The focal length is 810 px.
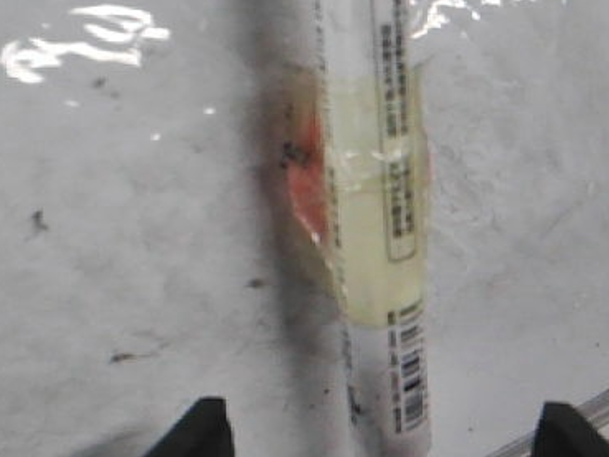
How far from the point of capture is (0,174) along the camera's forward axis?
4.88 inches

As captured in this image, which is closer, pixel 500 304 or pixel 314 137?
pixel 314 137

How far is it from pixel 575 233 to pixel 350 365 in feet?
0.26

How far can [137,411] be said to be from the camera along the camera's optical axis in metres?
0.14

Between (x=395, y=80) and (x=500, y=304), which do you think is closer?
(x=395, y=80)

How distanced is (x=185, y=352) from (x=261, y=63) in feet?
0.17

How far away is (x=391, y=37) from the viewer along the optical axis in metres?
0.13

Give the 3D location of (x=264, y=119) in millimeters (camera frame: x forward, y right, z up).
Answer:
(144, -7, 19)

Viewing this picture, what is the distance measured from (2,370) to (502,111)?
10.8 cm

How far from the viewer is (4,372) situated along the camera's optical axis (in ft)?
0.43

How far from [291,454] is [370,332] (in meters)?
0.04

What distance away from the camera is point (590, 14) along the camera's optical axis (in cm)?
17.9

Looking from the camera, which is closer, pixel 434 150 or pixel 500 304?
pixel 434 150

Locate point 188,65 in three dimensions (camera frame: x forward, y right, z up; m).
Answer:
(0.134, -0.018, 0.026)

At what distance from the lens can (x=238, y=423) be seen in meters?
0.16

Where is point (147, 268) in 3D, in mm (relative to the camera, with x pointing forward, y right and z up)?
(139, -26, -7)

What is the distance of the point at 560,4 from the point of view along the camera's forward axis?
0.17 meters

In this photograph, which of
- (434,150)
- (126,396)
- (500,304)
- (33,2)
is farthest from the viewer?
(500,304)

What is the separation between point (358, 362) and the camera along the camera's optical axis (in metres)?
0.14

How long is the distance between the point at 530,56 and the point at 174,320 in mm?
94

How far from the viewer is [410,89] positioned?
0.13 meters

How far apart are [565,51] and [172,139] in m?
0.09

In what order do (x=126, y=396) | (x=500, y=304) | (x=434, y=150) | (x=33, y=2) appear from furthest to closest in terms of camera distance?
(x=500, y=304)
(x=434, y=150)
(x=126, y=396)
(x=33, y=2)
